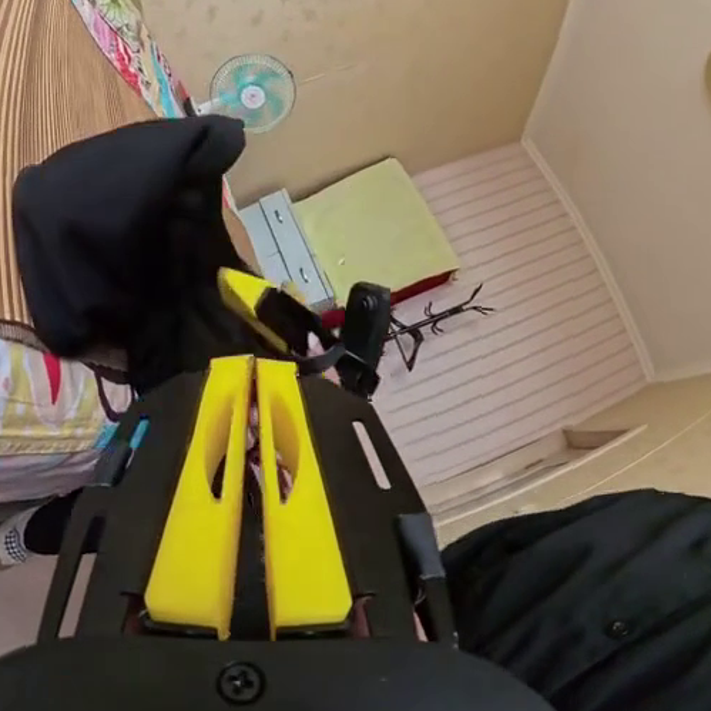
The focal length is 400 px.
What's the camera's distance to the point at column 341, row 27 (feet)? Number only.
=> 5.8
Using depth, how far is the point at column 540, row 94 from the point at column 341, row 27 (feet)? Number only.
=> 7.0
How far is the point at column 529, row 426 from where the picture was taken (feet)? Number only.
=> 10.2
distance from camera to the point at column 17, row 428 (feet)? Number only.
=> 0.8
